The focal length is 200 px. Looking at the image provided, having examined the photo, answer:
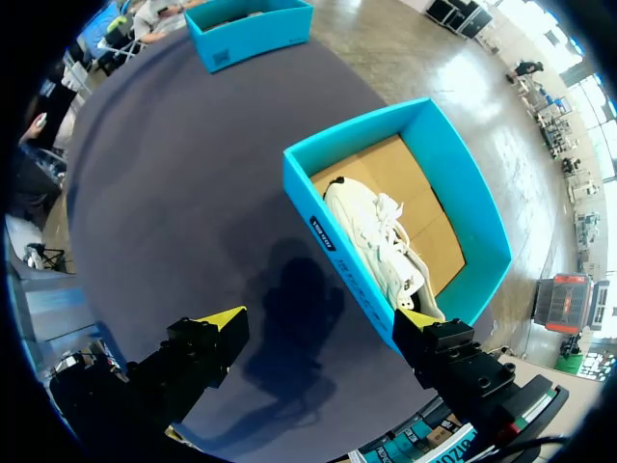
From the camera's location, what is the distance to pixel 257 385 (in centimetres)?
31.5

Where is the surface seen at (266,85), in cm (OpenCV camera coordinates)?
(-13.0, -35.4, 36.3)

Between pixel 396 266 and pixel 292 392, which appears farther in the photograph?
pixel 292 392

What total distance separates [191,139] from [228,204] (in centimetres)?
18.3

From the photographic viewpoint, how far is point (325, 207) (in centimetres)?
22.1

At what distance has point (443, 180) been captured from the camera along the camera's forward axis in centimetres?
36.2

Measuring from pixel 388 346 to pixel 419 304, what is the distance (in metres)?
0.121

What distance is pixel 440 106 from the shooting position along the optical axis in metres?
1.471

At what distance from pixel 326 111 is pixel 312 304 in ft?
1.296

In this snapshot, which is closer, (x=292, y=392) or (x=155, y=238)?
(x=155, y=238)

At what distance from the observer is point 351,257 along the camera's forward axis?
0.226m

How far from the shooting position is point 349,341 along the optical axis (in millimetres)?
353

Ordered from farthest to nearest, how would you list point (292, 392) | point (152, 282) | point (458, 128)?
point (458, 128)
point (292, 392)
point (152, 282)

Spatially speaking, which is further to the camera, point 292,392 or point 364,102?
point 364,102

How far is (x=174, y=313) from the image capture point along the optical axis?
298 mm

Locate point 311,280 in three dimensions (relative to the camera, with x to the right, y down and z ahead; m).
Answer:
(-0.018, 0.075, 0.350)

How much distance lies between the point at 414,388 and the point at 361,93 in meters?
0.752

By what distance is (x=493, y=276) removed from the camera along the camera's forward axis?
0.973 feet

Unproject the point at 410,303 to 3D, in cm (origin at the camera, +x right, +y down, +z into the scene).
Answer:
(15.7, 11.8, 32.6)

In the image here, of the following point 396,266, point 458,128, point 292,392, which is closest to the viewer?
point 396,266

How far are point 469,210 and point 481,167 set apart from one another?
74.22 inches

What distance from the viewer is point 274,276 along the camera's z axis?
1.115 ft

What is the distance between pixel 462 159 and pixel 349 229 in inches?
10.17
